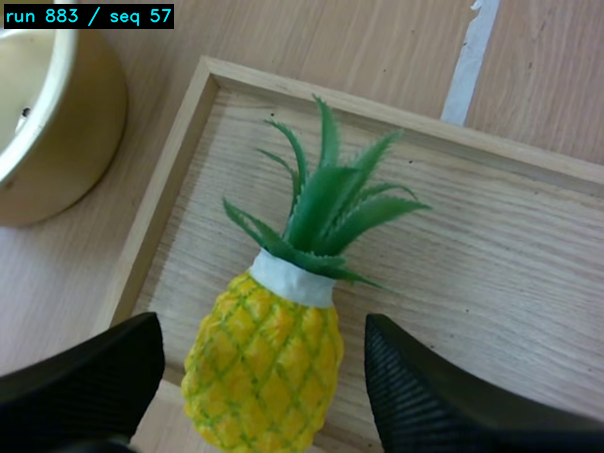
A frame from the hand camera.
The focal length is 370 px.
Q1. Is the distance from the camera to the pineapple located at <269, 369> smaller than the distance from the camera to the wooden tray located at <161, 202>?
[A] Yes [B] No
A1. [A]

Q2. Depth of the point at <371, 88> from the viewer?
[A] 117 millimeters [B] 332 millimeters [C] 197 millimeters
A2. [C]

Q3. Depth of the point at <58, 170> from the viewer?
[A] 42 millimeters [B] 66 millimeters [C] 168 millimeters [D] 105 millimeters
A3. [C]

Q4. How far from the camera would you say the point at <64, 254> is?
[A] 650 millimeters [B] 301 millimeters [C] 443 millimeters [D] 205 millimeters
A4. [D]

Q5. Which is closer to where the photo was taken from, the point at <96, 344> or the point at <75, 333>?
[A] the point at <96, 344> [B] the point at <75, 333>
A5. [A]

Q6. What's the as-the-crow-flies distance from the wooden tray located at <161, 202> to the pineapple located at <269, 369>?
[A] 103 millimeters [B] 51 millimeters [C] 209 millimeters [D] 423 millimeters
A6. [A]

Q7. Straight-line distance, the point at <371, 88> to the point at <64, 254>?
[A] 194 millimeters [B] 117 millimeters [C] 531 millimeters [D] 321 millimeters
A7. [A]

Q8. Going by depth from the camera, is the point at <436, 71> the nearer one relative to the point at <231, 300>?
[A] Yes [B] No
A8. [B]

